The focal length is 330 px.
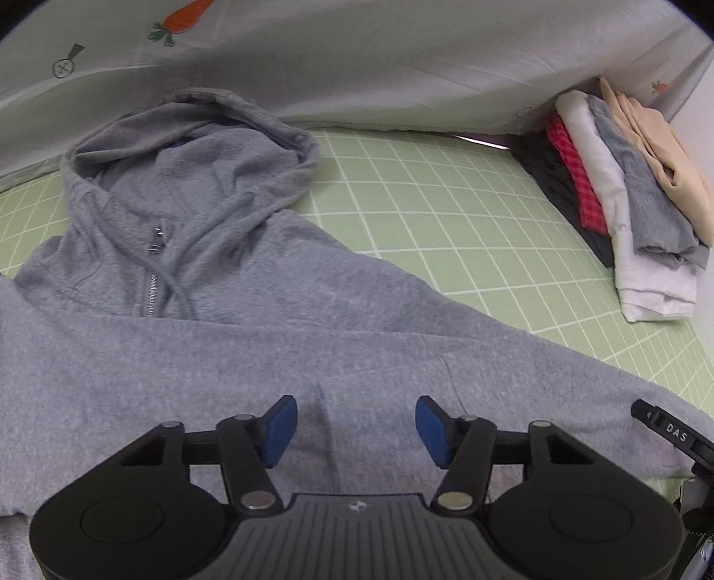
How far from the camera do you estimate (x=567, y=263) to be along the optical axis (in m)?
0.33

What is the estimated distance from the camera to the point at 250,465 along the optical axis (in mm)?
73

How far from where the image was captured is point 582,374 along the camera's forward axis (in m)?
0.23

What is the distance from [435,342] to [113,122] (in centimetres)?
37.3

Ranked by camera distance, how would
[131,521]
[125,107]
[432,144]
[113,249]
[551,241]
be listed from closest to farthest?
1. [131,521]
2. [113,249]
3. [125,107]
4. [551,241]
5. [432,144]

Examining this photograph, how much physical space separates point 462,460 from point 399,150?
1.239ft

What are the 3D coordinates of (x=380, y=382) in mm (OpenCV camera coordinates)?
(13, 32, 184)

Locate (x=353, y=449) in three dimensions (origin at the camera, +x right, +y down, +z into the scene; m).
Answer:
(-0.002, 0.064, 0.163)

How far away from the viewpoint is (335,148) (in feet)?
1.10

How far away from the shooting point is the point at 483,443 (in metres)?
0.08

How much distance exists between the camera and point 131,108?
0.24m

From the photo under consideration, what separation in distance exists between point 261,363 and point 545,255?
31.2cm

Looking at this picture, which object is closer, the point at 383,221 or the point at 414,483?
the point at 414,483

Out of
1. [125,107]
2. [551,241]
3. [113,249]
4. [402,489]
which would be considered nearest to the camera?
[402,489]

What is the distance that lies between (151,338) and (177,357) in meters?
0.02

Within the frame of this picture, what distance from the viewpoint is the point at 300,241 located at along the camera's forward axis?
8.89 inches

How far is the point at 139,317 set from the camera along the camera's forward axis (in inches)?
6.81

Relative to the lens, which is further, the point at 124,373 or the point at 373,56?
the point at 373,56

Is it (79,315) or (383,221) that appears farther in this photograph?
(383,221)

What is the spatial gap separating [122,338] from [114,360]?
0.049 feet

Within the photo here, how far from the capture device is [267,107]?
30.5 centimetres

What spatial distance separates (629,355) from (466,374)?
0.837 feet

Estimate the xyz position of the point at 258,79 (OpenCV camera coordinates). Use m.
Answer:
(-0.104, -0.258, 0.269)
